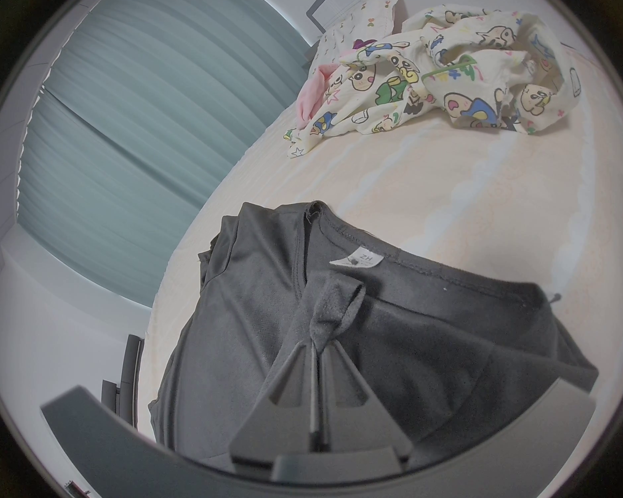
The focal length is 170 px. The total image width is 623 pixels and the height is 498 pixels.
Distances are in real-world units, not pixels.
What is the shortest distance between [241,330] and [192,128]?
59.98 inches

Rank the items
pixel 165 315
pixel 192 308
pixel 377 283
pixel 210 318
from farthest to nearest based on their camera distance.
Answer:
pixel 165 315
pixel 192 308
pixel 210 318
pixel 377 283

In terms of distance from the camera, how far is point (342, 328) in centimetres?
8.9

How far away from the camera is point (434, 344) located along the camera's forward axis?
0.067m

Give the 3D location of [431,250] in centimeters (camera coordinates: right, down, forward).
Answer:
(7.2, 0.1, 9.0)

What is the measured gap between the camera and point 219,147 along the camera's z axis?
114.3 cm

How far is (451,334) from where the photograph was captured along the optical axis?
6.3cm

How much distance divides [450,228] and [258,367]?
0.577ft

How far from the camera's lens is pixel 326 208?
0.158 metres

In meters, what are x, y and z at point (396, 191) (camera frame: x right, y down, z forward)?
(0.068, -0.046, 0.126)

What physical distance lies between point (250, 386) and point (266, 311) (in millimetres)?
70

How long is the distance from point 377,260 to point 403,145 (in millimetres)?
126

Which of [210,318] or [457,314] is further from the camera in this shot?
[210,318]

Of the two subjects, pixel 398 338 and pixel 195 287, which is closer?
pixel 398 338

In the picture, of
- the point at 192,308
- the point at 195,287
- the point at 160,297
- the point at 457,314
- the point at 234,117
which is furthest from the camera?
the point at 234,117

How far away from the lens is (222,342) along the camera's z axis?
172mm

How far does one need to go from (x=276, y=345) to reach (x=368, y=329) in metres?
0.074

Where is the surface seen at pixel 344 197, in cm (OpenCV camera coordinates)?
(3.2, -4.9, 16.1)

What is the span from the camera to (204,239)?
1.635 ft

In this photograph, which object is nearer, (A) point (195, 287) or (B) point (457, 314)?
(B) point (457, 314)

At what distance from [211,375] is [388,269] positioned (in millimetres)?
226

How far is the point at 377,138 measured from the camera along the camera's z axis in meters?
0.174

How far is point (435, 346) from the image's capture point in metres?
0.065
